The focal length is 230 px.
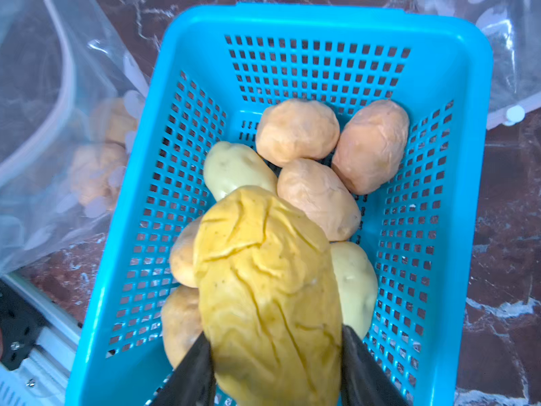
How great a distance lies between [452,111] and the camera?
16.8 cm

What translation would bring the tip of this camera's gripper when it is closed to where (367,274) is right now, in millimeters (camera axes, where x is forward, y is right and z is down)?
(109, 84, 9)

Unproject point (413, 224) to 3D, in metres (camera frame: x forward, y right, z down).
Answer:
(0.187, 0.120, 0.017)

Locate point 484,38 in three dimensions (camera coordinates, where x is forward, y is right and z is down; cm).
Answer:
(15.8, 15.2, -10.8)

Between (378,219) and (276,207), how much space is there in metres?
0.195

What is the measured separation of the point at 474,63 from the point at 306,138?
132mm

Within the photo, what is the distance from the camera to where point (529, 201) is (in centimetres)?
22.8

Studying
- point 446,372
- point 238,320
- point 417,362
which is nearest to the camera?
point 238,320

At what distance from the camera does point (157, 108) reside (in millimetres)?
204

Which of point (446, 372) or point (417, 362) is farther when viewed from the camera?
point (417, 362)

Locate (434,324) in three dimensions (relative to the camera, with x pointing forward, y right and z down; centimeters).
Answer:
(14.5, 10.7, 7.4)

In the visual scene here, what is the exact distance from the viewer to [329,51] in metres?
0.204

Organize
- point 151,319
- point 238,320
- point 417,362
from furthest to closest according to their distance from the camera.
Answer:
point 151,319, point 417,362, point 238,320

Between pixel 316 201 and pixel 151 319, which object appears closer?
pixel 316 201

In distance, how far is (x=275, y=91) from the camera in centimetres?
26.3

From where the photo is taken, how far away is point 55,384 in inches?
11.66

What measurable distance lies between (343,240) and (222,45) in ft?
0.701

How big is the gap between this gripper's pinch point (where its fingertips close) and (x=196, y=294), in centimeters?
15.5

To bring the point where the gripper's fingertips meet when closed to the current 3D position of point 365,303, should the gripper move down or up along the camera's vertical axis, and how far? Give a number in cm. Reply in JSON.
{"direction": "down", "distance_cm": 3.1}

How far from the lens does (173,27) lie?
21.2cm

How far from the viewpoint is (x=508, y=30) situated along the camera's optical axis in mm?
235

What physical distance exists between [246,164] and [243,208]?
6.09 inches

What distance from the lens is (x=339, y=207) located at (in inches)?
8.13

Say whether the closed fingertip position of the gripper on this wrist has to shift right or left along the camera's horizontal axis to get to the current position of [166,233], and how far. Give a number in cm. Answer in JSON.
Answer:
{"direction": "left", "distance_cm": 10.8}

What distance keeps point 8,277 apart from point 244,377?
1.502 feet

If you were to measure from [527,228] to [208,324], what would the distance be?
321mm
